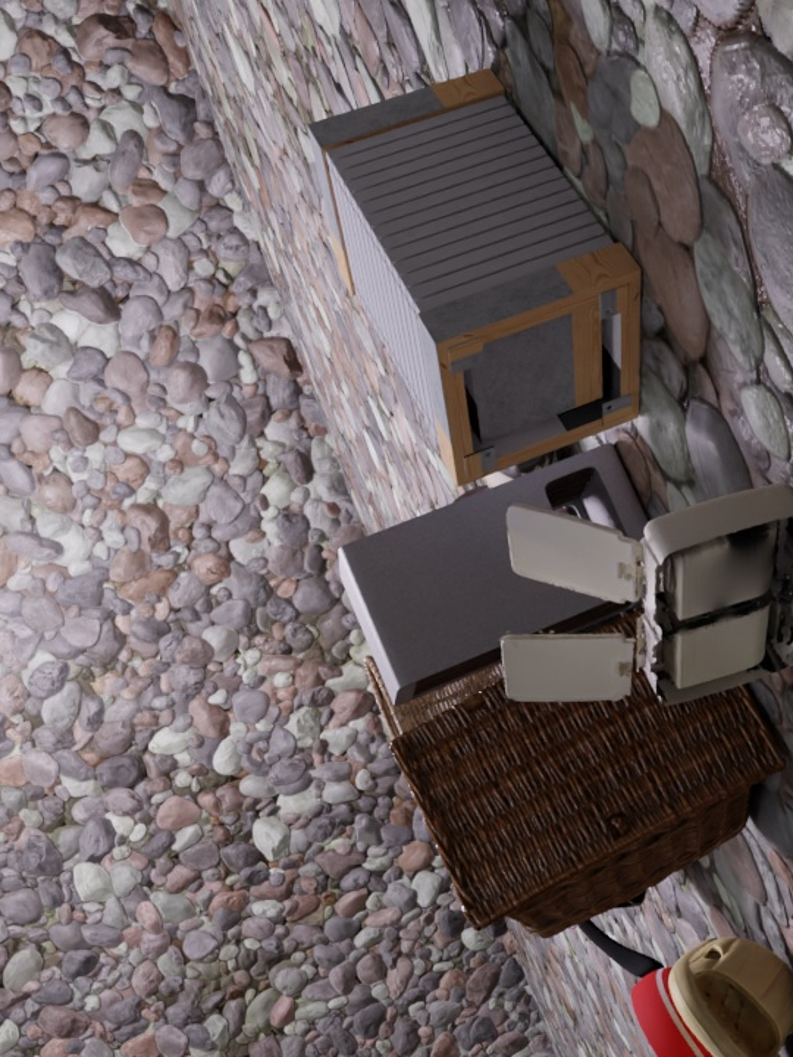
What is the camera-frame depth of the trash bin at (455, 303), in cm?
96.6
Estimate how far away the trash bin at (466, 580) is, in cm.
106.7
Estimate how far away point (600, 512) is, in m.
1.176
